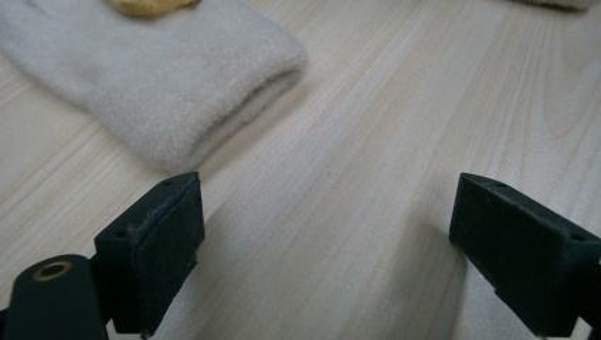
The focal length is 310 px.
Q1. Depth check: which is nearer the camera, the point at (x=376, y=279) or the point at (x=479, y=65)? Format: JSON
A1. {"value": "point at (x=376, y=279)"}

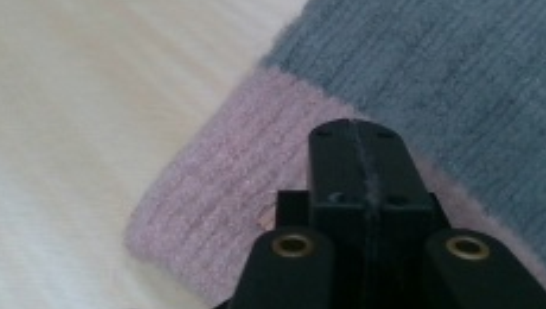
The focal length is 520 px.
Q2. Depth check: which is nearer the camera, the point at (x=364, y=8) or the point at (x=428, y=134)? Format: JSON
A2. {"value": "point at (x=428, y=134)"}

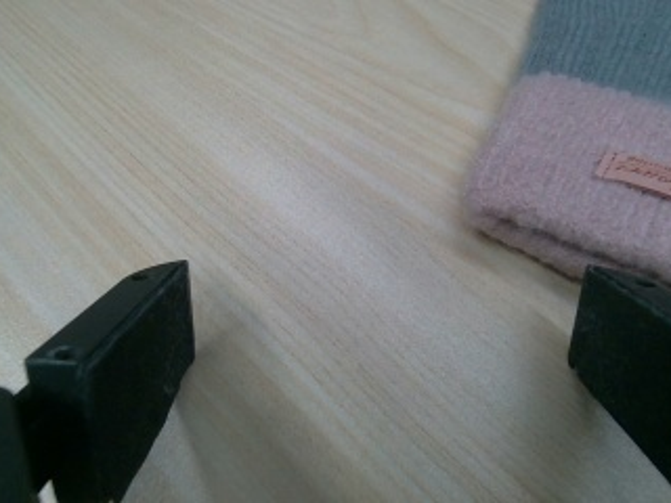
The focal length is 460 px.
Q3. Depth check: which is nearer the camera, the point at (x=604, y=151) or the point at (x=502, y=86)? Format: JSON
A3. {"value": "point at (x=604, y=151)"}

